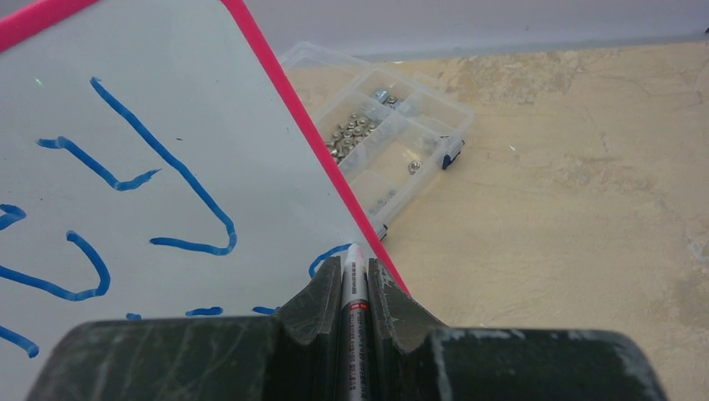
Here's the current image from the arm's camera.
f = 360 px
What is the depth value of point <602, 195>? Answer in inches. 13.0
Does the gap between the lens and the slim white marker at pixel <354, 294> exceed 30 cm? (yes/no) no
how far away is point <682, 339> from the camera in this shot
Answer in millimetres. 266
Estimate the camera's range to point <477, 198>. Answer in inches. 13.8
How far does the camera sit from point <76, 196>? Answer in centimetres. 11.3
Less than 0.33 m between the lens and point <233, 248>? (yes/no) yes
